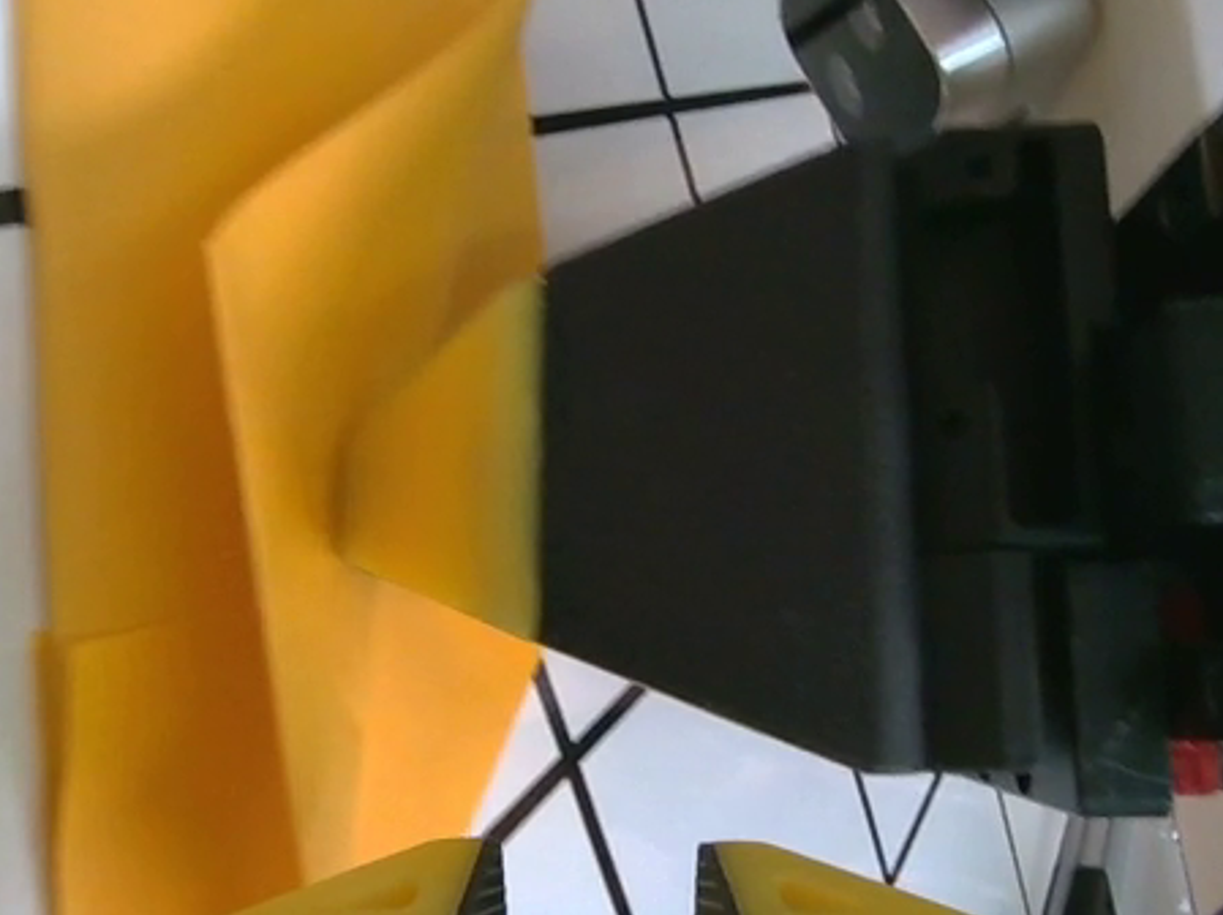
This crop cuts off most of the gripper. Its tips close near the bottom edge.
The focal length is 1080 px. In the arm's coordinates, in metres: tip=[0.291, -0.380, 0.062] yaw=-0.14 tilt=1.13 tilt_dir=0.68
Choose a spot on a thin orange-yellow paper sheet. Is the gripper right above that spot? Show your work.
Thin orange-yellow paper sheet: pixel (279, 134)
Where the gripper would land: (225, 863)
Error right in the image ~ -0.004 m
Error up in the image ~ 0.092 m
Image right, in the arm's axes = (cos(yaw), sin(yaw)) = (cos(-0.14), sin(-0.14)) = (0.990, -0.140)
Image up, in the arm's axes = (-sin(yaw), cos(yaw)) = (0.140, 0.990)
Move = error right * image right + error up * image up = -0.004 * (0.990, -0.140) + 0.092 * (0.140, 0.990) = (0.009, 0.092) m
Goal = tip + move = (0.291, -0.380) + (0.009, 0.092) = (0.300, -0.288) m
Length of the move = sqrt(0.009**2 + 0.092**2) = 0.092 m
Lined up (within 0.02 m)? 0.092 >= 0.02, so no
